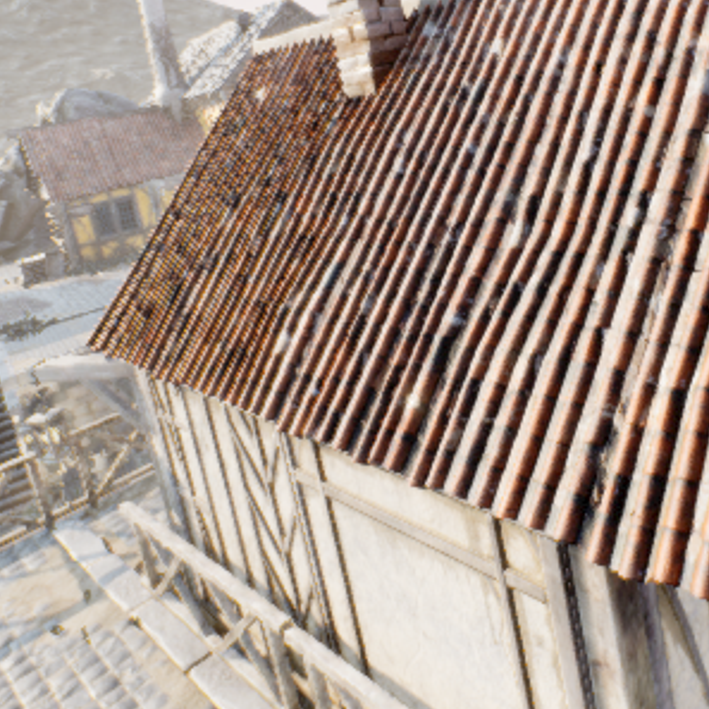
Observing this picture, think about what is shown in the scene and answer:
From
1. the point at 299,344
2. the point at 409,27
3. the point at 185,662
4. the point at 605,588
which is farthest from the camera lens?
the point at 185,662

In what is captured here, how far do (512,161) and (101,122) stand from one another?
2995 cm

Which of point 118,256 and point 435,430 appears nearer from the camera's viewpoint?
point 435,430

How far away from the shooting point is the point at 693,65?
441cm

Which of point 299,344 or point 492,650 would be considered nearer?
point 492,650

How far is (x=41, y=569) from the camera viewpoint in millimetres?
11093

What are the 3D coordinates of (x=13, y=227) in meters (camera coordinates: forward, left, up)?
(37.72, 15.98, 6.29)

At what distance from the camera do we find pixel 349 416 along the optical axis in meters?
5.39

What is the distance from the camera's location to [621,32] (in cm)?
493

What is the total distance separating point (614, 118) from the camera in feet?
15.5

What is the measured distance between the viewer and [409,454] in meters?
4.93

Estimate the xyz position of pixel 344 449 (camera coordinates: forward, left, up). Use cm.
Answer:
(535, 4, -59)

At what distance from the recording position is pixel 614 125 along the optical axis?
4631mm

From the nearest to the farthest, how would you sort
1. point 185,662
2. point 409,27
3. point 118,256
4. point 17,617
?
1. point 409,27
2. point 185,662
3. point 17,617
4. point 118,256

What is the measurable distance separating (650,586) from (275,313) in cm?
367

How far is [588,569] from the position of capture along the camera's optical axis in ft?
13.6

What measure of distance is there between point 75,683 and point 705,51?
27.5ft

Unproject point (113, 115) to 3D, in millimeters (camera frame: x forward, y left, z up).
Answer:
(31908, 10025, 10104)

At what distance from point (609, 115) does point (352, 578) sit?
12.9 ft

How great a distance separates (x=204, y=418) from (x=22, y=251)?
110ft

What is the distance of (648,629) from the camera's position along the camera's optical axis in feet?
14.2

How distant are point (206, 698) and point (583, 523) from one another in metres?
5.43
